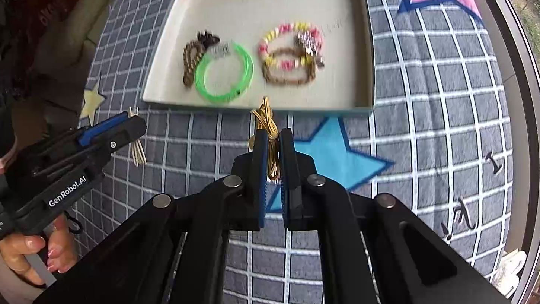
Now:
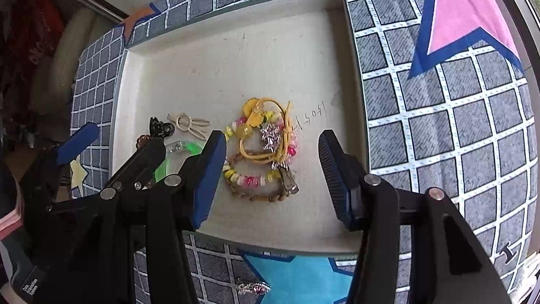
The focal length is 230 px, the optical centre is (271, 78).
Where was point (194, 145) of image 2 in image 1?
[239, 46]
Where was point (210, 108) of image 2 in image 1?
[255, 25]
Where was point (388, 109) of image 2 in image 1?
[383, 28]
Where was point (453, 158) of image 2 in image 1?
[431, 66]
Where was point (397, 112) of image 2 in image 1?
[389, 31]
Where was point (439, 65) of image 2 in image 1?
[418, 9]
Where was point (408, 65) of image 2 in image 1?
[397, 6]
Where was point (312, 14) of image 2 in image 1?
out of view
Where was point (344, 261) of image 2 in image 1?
[356, 140]
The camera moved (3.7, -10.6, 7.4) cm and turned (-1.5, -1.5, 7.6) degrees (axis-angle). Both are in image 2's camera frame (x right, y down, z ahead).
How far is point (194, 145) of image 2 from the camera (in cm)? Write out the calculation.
Same point in image 1: (239, 46)
Lens distortion: too large to triangulate
Estimated depth: about 20.7 cm
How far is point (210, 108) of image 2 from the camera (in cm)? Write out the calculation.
Same point in image 1: (255, 25)
Lens distortion: small
Corrected for the turn = (255, 25) rotated by (1.5, 1.5, -7.6) degrees = (254, 21)
Shift in y = 21 - 108 = -87 px
Pixels from centre = 21 - 78 = -57 px
Depth = (focal length * move down - pixels from centre * move ahead) / shift = (230 * (-10.6) - (-57) * 7.4) / (-87) = (-2438 - (-421.8)) / (-87) = -2016.2 / (-87) = 23.2 cm
